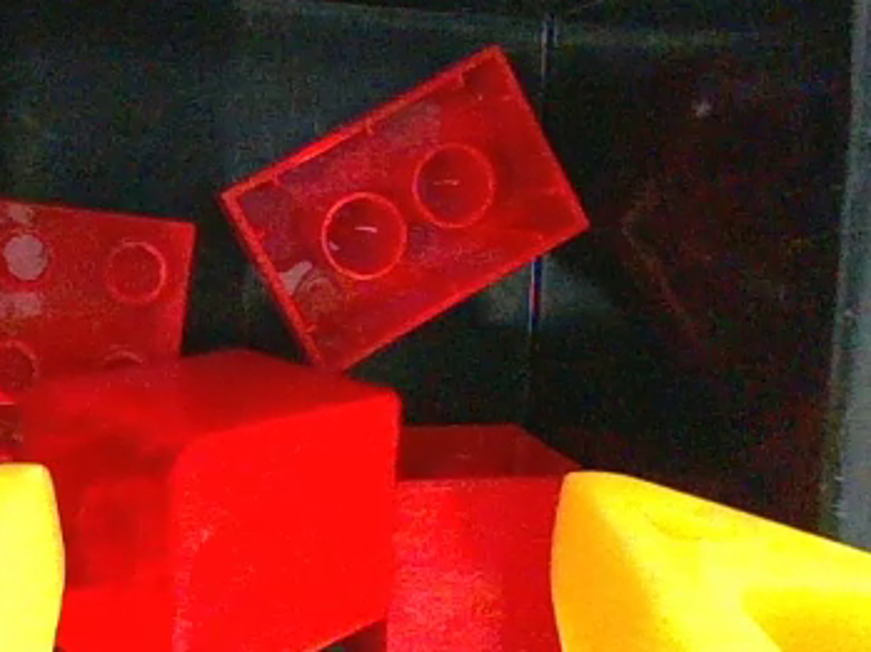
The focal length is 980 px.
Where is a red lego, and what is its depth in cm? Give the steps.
Location: (437, 196)
Opposite edges: (270, 287), (544, 138)
Span in the image = √((544 − 270)² + (287 − 138)²) = 312 px
Real span ≈ 4.6 cm
Distance from the camera = focal length × real span / span in the image = 980 × 4.6 / 312 = 14.4 cm
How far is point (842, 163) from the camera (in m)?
0.10
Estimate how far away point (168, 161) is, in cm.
16.3
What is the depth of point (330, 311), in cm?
14.3
